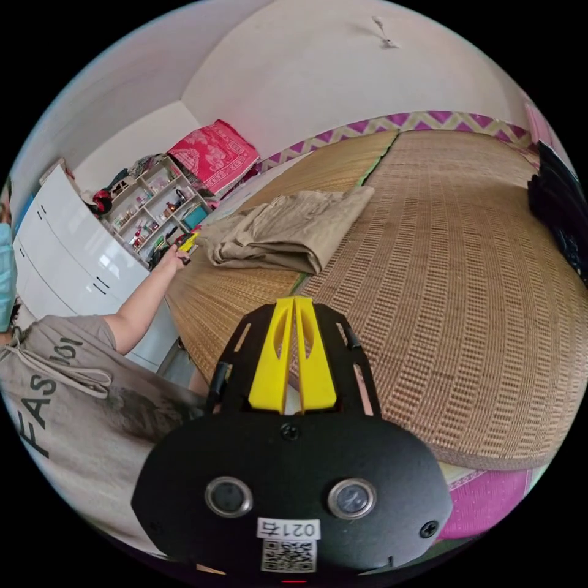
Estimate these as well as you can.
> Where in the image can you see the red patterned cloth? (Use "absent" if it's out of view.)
(214,152)
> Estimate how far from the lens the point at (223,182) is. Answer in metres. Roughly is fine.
Looking through the camera, the point at (223,182) is about 2.4 m away.
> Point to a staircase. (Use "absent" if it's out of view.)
absent
